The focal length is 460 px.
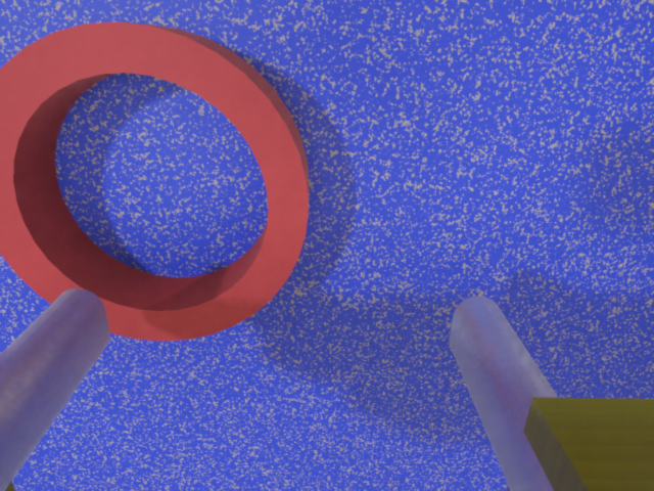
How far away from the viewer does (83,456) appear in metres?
0.21

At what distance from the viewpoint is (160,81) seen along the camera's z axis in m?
0.15

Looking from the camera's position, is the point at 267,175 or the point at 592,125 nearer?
the point at 267,175

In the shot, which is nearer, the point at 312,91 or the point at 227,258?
the point at 312,91

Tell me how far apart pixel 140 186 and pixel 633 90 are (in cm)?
17.2

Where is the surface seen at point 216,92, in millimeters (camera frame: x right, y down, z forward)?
(-31, -43, 127)

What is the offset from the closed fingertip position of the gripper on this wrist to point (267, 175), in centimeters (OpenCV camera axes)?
(-0.5, -4.4, 0.5)

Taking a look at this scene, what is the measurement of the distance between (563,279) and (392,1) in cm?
12.3

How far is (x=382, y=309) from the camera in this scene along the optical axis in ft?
0.61

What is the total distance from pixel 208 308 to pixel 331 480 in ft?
0.41

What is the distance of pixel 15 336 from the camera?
0.19 metres

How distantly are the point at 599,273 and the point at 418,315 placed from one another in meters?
0.07

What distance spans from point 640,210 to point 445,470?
147mm

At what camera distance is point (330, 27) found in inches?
5.62

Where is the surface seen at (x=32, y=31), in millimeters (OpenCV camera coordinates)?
(-91, -66, 141)

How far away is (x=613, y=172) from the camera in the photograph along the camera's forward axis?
0.16 meters

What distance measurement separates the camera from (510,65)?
14.9 cm

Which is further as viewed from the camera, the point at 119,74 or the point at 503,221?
the point at 503,221

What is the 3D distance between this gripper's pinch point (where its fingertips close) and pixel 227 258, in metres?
0.05

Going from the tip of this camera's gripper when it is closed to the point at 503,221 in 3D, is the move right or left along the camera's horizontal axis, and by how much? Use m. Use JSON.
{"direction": "right", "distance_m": 0.079}

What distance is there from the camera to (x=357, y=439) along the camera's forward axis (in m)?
0.21

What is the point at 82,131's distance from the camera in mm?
154

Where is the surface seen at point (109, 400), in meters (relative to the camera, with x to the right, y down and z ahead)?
(-0.096, 0.068, 0.201)
